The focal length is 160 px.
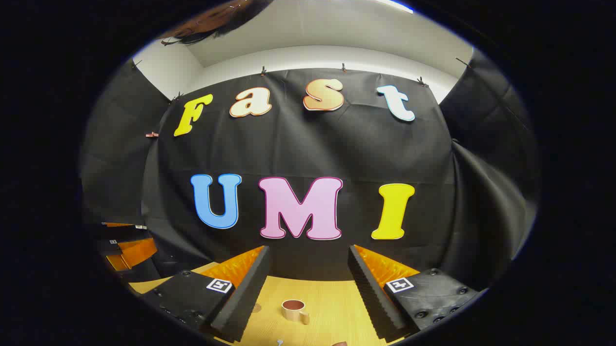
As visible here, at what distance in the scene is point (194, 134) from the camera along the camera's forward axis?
2.305 feet

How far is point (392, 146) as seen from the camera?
0.637 metres

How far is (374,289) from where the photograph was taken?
0.200 ft

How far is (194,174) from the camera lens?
0.673m

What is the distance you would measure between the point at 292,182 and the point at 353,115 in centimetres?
45.0

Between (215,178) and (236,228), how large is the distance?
293mm

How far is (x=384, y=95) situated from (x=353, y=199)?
65.8cm

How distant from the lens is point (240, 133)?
2.308 ft

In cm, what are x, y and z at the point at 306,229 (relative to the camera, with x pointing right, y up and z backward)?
(-0.7, -27.1, -62.6)

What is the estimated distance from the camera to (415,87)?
0.676 meters

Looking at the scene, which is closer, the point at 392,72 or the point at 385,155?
the point at 385,155

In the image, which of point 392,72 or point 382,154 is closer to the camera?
point 382,154

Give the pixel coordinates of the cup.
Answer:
(295, 309)

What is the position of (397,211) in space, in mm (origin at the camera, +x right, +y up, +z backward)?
(394, -189, -594)

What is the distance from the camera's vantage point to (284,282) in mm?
631

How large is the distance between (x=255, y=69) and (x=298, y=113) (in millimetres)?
678

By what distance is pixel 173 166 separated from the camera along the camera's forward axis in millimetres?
687

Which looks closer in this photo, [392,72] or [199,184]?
[199,184]
